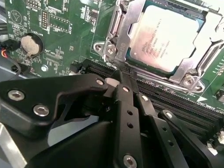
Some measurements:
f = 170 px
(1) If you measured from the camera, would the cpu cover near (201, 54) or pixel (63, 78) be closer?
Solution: Comparing how far the cpu cover near (201, 54) and pixel (63, 78) are from the camera, the nearer is pixel (63, 78).
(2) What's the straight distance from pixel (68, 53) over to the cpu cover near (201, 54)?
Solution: The actual distance between pixel (68, 53) and the cpu cover near (201, 54) is close to 11.5 cm.
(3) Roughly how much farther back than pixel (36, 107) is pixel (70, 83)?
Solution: The front-to-back separation from pixel (36, 107) back to pixel (70, 83) is 2.5 cm.
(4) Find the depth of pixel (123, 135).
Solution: By my estimate, pixel (123, 135) is 7.3 cm from the camera.
